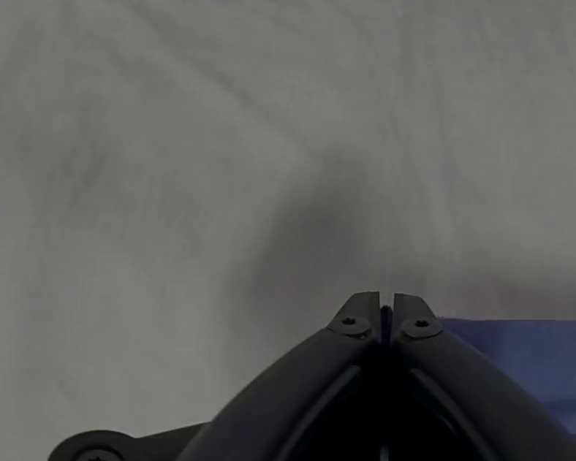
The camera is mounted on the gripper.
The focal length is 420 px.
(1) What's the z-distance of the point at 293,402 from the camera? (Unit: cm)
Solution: 7.4 cm.
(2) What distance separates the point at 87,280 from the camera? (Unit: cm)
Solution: Estimated at 25.6 cm.
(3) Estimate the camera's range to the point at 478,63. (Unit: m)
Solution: 0.355 m, roughly.
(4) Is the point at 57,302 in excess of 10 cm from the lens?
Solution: Yes
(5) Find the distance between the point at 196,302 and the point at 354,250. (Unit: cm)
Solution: I'd say 10.4 cm.
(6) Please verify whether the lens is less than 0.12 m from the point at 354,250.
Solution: No
